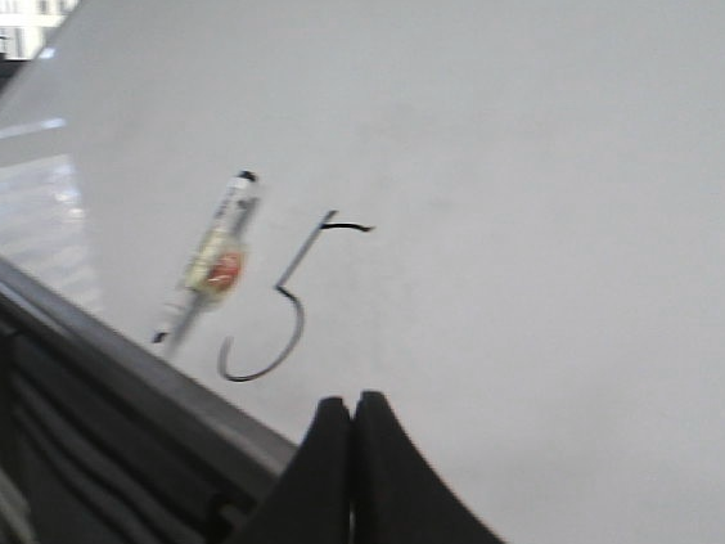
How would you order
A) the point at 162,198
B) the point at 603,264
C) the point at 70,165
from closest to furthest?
the point at 603,264 < the point at 162,198 < the point at 70,165

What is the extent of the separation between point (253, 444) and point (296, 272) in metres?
0.112

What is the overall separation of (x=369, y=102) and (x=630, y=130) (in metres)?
0.182

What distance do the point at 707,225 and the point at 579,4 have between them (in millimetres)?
176

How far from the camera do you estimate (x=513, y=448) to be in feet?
0.942

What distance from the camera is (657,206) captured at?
308 millimetres

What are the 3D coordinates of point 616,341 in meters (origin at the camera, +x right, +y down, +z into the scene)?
(0.115, 0.031, 0.288)

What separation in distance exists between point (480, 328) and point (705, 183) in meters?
0.125

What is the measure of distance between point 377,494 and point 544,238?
0.269 meters

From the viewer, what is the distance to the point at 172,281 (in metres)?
0.461

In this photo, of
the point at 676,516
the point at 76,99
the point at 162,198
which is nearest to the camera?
the point at 676,516

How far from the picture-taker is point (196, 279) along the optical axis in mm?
417

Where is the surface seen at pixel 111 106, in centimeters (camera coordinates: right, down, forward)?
(-25.5, -16.8, 64.0)

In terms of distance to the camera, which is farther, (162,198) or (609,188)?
(162,198)

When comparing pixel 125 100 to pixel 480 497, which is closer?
pixel 480 497

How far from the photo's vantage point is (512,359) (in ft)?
1.008

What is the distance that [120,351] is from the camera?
452mm

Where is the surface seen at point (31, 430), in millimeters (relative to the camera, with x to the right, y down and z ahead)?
(-358, 171, 683)

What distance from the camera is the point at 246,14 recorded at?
589 mm

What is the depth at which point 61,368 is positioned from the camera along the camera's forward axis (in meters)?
0.569

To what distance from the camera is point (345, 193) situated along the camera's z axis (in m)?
0.417

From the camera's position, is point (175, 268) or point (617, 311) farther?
point (175, 268)

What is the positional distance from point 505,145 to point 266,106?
0.718ft
